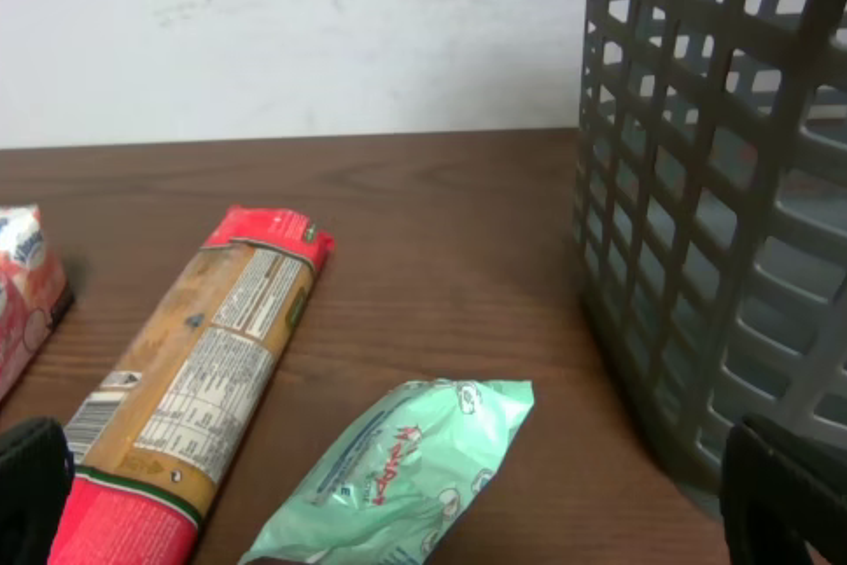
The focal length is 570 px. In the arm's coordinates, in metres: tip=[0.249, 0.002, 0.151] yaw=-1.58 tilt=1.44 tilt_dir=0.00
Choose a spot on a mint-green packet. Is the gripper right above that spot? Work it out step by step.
Mint-green packet: pixel (398, 478)
Spot straight below the gripper: below the image
Offset right in the image ≈ 0.017 m
Offset up in the image ≈ 0.074 m
Image right, in the arm's axes = (cos(yaw), sin(yaw)) = (cos(-1.58), sin(-1.58)) = (-0.009, -1.000)
Image up, in the arm's axes = (-sin(yaw), cos(yaw)) = (1.000, -0.009)
Move = offset right × image right + offset up × image up = 0.017 × (-0.009, -1.000) + 0.074 × (1.000, -0.009) = (0.074, -0.018) m
New position = tip + move = (0.249, 0.002) + (0.074, -0.018) = (0.323, -0.016) m
Distance to move = √(0.074² + (-0.018)²) = 0.076 m
Lined up (within 0.02 m)? 0.076 ≥ 0.02, so no
